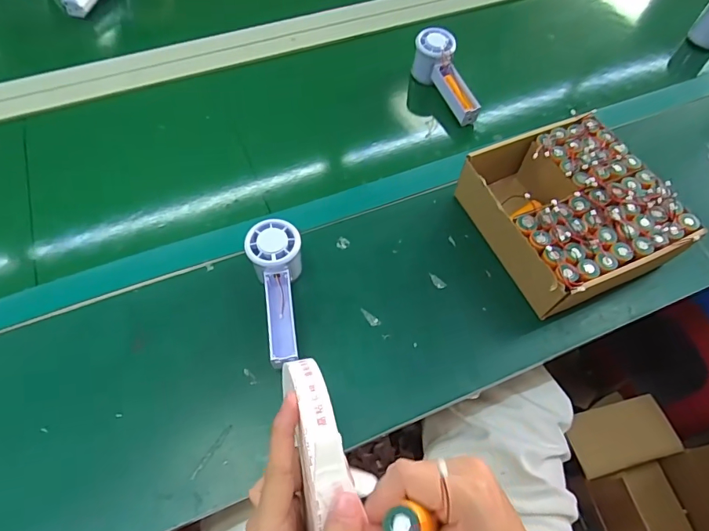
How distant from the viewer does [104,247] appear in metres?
0.525

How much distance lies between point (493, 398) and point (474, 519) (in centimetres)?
36.0

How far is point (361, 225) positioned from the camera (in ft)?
1.780

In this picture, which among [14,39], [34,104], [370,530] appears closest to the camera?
[370,530]

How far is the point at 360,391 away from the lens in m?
0.471

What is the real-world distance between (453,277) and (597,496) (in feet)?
1.823

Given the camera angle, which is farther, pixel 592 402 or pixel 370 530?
pixel 592 402

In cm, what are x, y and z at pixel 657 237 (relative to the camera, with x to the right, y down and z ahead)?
(31.5, -2.9, 46.2)

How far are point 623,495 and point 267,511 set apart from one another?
2.316 feet

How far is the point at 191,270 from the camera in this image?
509mm

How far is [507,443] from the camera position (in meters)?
0.525

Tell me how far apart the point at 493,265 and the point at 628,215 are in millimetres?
149

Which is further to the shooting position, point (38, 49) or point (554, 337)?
point (38, 49)

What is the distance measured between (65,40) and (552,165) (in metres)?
1.145

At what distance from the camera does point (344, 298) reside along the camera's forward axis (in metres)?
0.503

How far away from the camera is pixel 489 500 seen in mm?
234

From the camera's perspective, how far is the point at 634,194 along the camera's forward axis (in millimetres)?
485

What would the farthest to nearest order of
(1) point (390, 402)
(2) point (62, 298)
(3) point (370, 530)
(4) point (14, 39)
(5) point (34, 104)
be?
(4) point (14, 39), (5) point (34, 104), (2) point (62, 298), (1) point (390, 402), (3) point (370, 530)

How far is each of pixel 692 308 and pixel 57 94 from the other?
1.180m

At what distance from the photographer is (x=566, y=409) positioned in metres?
0.597

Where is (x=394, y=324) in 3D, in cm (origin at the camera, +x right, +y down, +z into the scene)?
(4.3, 6.5, 48.7)

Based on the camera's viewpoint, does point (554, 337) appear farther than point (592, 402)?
No

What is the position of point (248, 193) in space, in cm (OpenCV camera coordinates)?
(-14.1, -9.6, 58.8)
